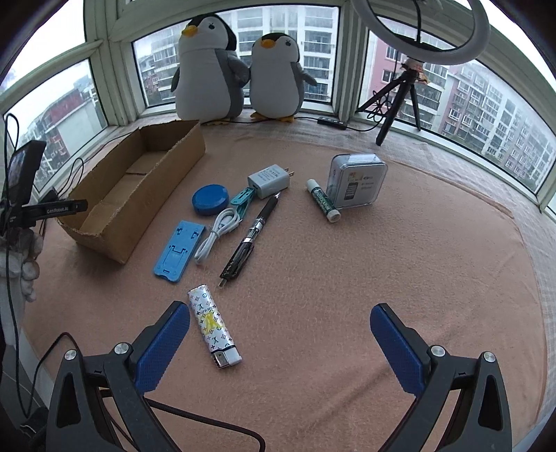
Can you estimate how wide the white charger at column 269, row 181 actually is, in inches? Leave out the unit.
2.1
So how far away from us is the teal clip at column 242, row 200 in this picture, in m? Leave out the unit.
0.251
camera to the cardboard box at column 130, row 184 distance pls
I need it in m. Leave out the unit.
0.312
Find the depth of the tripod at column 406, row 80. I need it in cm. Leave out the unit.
30.9
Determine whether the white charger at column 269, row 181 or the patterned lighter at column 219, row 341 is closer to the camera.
patterned lighter
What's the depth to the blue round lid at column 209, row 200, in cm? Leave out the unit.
26.7
